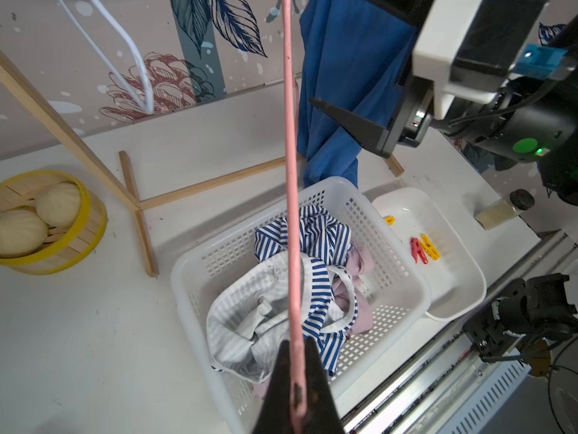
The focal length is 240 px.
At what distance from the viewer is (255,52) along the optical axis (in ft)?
2.195

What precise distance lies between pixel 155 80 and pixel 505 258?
919mm

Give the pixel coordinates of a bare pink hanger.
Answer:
[289,150]

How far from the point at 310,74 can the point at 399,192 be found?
11.60 inches

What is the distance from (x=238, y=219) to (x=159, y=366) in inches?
10.63

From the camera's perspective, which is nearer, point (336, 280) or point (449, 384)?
point (336, 280)

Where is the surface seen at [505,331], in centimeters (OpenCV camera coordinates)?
(41.8, 20.5, 46.9)

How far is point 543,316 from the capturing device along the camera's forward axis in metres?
0.383

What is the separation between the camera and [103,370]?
38.4cm

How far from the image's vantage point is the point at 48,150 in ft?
1.739

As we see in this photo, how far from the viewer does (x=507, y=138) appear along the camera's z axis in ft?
0.661

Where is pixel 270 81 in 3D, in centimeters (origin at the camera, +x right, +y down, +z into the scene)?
(-5.8, -39.3, 74.9)

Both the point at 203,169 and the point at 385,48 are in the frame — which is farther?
the point at 203,169

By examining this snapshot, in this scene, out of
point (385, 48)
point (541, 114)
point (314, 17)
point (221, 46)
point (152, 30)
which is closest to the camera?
point (541, 114)

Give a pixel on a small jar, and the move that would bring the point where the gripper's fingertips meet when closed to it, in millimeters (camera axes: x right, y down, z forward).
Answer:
(501, 209), offset (474, -64, 441)

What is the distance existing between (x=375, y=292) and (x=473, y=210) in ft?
1.176

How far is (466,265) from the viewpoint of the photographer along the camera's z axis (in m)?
0.491

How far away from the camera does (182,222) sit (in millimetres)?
498

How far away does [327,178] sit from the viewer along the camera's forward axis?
18.20 inches
